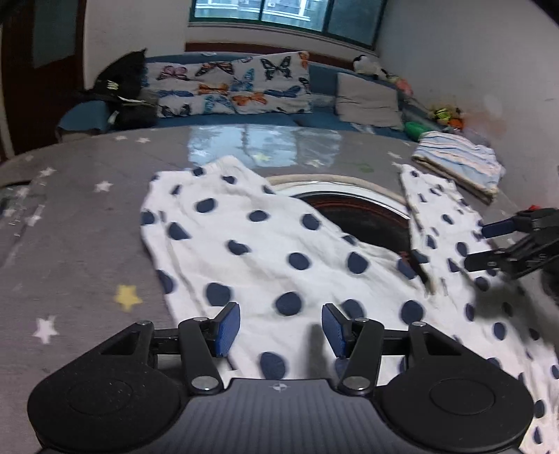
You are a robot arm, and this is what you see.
Prompt: If I'm looking through this camera, how far away is the surface at (395, 359)?
A: 14 centimetres
B: 10 centimetres
C: 7 centimetres
Response: A

Prompt: If I'm looking through this camera, how far away is the surface at (335, 170)?
A: 34 centimetres
B: 22 centimetres
C: 9 centimetres
D: 14 centimetres
Response: A

Prompt: If I'm looking through this camera, how far away is the surface at (284, 297)?
A: 18 centimetres
B: 31 centimetres
Response: A

Prompt: If I'm looking through this camera, how far away is the surface at (346, 331)?
A: 10 centimetres
B: 22 centimetres
Response: A

Prompt: If I'm looking through this camera, how far away is the surface at (363, 235)?
A: 49 centimetres
B: 25 centimetres
Response: B

Prompt: If I'm looking through this camera, how far away is the surface at (364, 219)?
A: 16 centimetres
B: 27 centimetres
Response: B

Prompt: How far into the scene is the surface at (66, 303), counting from the camera?
A: 14 centimetres
B: 9 centimetres
C: 6 centimetres
D: 20 centimetres
Response: A

